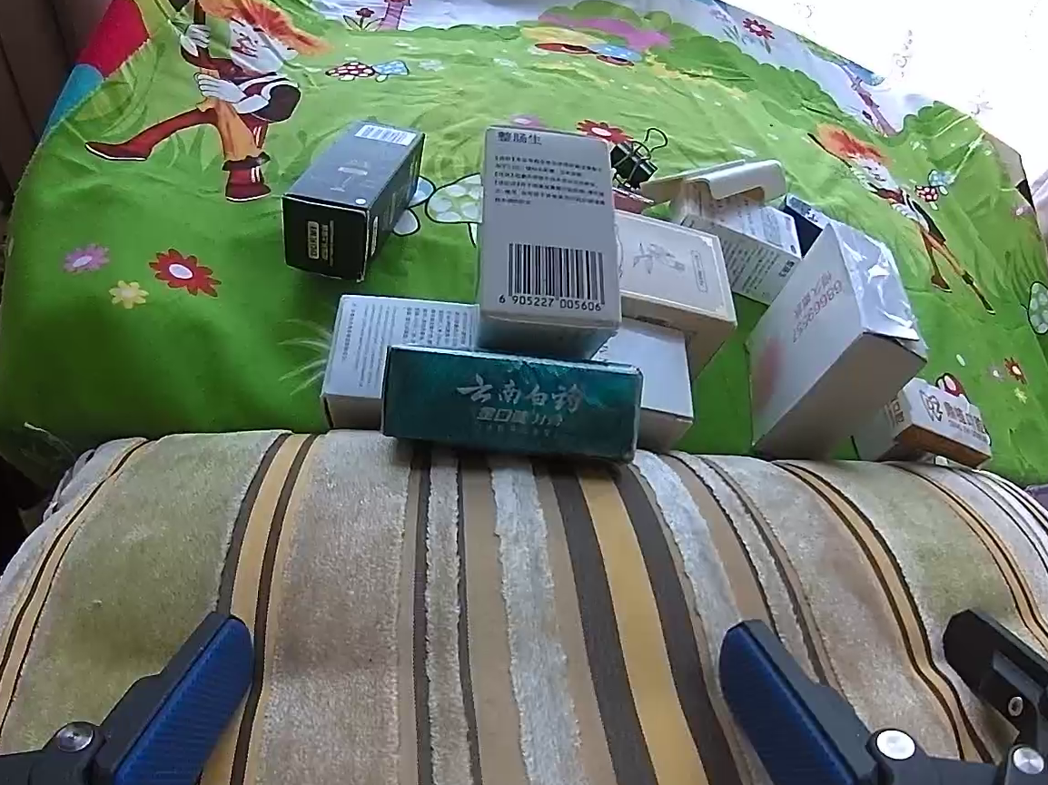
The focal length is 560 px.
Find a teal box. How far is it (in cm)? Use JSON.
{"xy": [510, 401], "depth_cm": 14.9}
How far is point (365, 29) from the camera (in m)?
0.40
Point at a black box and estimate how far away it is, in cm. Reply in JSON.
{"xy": [350, 202], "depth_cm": 20.4}
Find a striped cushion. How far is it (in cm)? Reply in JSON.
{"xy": [479, 691], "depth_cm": 10.3}
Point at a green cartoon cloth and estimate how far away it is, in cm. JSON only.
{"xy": [151, 338], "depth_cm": 20.1}
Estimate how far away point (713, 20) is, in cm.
48.0
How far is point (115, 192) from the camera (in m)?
0.22
